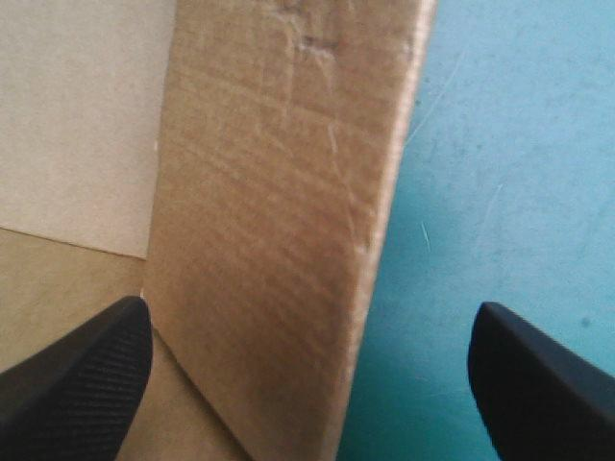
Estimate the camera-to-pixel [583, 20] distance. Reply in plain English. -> Approximately 0.192 meters.
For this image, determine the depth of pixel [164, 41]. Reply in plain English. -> Close to 0.202 meters.
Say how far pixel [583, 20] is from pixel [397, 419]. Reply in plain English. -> My estimate is 0.188 meters.
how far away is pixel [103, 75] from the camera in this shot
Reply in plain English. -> Depth: 0.206 meters.
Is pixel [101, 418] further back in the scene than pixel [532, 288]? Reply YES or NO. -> NO
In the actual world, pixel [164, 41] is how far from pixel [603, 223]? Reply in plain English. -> approx 0.199 meters
